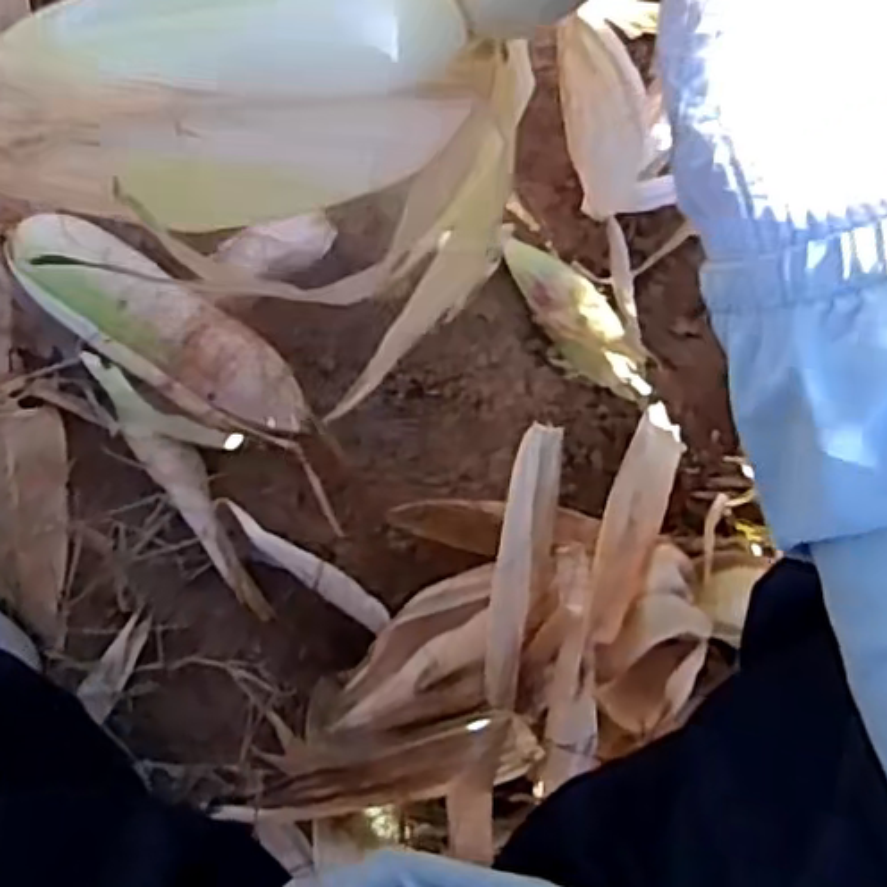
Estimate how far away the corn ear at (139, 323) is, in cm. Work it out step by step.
Edges: (12, 229), (305, 430)
Real size: about 24.7 cm
Size in pixels = sqrt((305 - 12)^2 + (430 - 229)^2) = 355 px
Focal length: about 1020 px
Depth = focal length * real size / size in pixels = 1020 * 24.7 / 355 = 71.0 cm
